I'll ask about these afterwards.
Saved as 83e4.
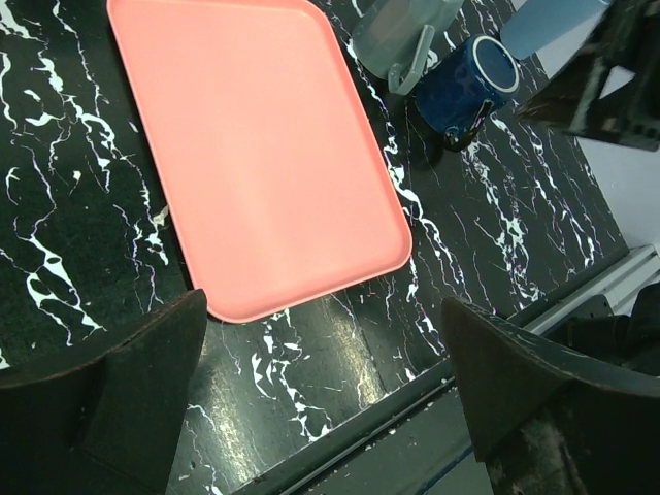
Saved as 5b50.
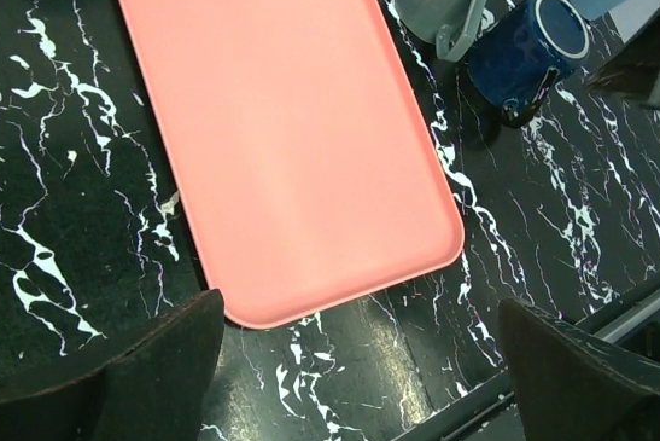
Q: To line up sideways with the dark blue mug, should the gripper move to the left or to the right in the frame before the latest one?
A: right
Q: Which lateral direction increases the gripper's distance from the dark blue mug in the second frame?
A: left
